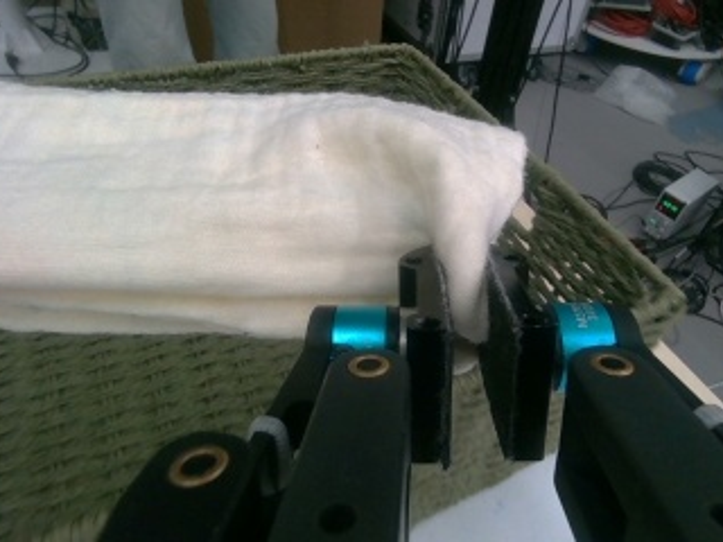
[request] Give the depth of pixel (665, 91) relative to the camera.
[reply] About 2.055 m.
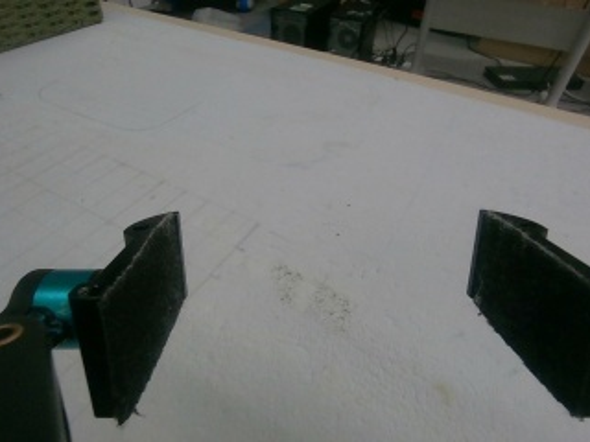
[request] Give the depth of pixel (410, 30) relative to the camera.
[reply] About 2.613 m.
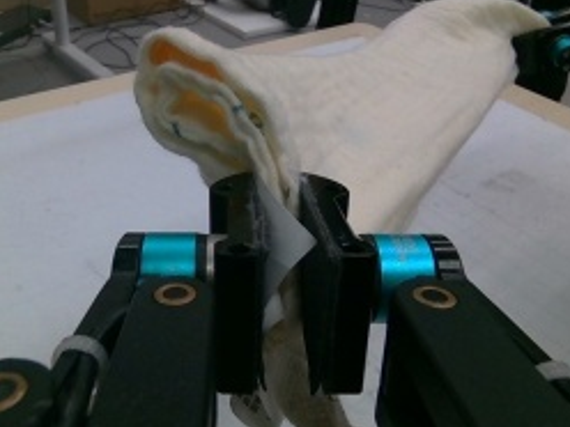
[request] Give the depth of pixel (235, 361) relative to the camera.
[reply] About 0.083 m.
